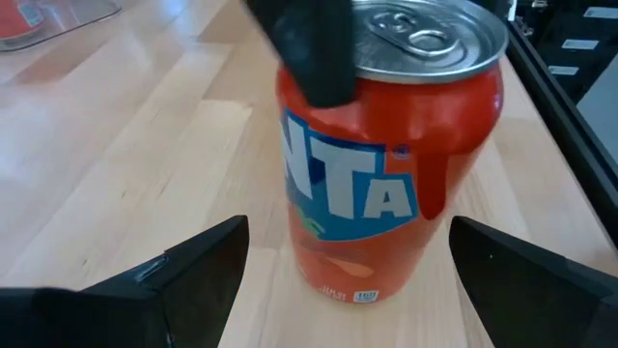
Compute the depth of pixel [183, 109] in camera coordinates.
It's roughly 25.6 cm from the lens.
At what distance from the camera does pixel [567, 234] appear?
Estimated at 18.0 cm.
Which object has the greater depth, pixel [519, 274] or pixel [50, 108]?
Pixel [50, 108] is the more distant one.
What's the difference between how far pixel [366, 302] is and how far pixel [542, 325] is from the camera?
By about 8.1 cm.
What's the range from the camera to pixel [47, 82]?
Its depth is about 28.3 cm.
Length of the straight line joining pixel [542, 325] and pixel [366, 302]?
roughly 8.8 cm
